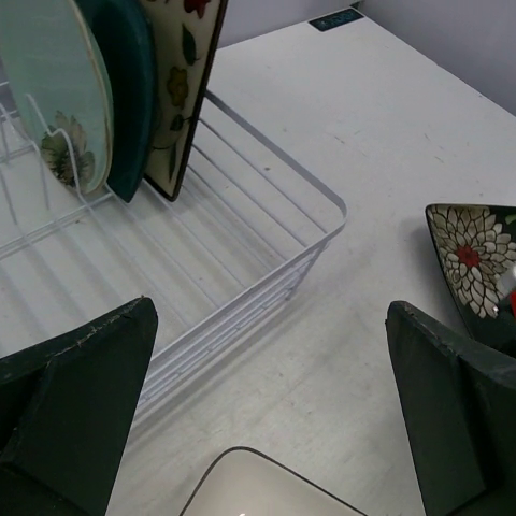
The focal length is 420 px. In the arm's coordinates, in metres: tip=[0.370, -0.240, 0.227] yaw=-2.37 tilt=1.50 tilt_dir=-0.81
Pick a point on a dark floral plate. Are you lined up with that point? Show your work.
Dark floral plate: pixel (479, 241)
Going straight down, the gripper lands at: (231, 443)
Offset right in the picture ≈ 0.231 m
Offset up in the picture ≈ 0.191 m
Picture right, in the arm's axes = (cos(yaw), sin(yaw)) = (cos(-2.37), sin(-2.37)) = (-0.717, -0.697)
Picture up, in the arm's axes = (-sin(yaw), cos(yaw)) = (0.697, -0.717)
Move = offset right × picture right + offset up × picture up = 0.231 × (-0.717, -0.697) + 0.191 × (0.697, -0.717) = (-0.033, -0.298) m
Target = tip + move = (0.370, -0.240) + (-0.033, -0.298) = (0.337, -0.538) m
Distance to move = √((-0.033)² + (-0.298)²) = 0.300 m
Lined up (within 0.02 m)? 0.300 ≥ 0.02, so no
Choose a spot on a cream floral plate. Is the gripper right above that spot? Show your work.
Cream floral plate: pixel (49, 53)
Going straight down, the gripper lands at: (231, 443)
Offset right in the picture ≈ -0.176 m
Offset up in the picture ≈ 0.261 m
Picture right, in the arm's axes = (cos(yaw), sin(yaw)) = (cos(-2.37), sin(-2.37)) = (-0.717, -0.697)
Picture up, in the arm's axes = (-sin(yaw), cos(yaw)) = (0.697, -0.717)
Move = offset right × picture right + offset up × picture up = -0.176 × (-0.717, -0.697) + 0.261 × (0.697, -0.717) = (0.308, -0.064) m
Target = tip + move = (0.370, -0.240) + (0.308, -0.064) = (0.678, -0.304) m
Distance to move = √(0.308² + (-0.064)²) = 0.315 m
Lined up (within 0.02 m)? 0.315 ≥ 0.02, so no
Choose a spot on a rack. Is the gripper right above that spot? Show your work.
Rack: pixel (45, 257)
Going straight down, the gripper lands at: (231, 443)
Offset right in the picture ≈ -0.180 m
Offset up in the picture ≈ 0.149 m
Picture right, in the arm's axes = (cos(yaw), sin(yaw)) = (cos(-2.37), sin(-2.37)) = (-0.717, -0.697)
Picture up, in the arm's axes = (-sin(yaw), cos(yaw)) = (0.697, -0.717)
Move = offset right × picture right + offset up × picture up = -0.180 × (-0.717, -0.697) + 0.149 × (0.697, -0.717) = (0.233, 0.019) m
Target = tip + move = (0.370, -0.240) + (0.233, 0.019) = (0.603, -0.221) m
Distance to move = √(0.233² + 0.019²) = 0.234 m
Lined up (within 0.02 m)? 0.234 ≥ 0.02, so no
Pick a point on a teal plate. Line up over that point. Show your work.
Teal plate: pixel (122, 27)
Going straight down, the gripper lands at: (231, 443)
Offset right in the picture ≈ -0.110 m
Offset up in the picture ≈ 0.244 m
Picture right, in the arm's axes = (cos(yaw), sin(yaw)) = (cos(-2.37), sin(-2.37)) = (-0.717, -0.697)
Picture up, in the arm's axes = (-sin(yaw), cos(yaw)) = (0.697, -0.717)
Move = offset right × picture right + offset up × picture up = -0.110 × (-0.717, -0.697) + 0.244 × (0.697, -0.717) = (0.249, -0.098) m
Target = tip + move = (0.370, -0.240) + (0.249, -0.098) = (0.619, -0.338) m
Distance to move = √(0.249² + (-0.098)²) = 0.268 m
Already lined up (within 0.02 m)? 0.268 ≥ 0.02, so no
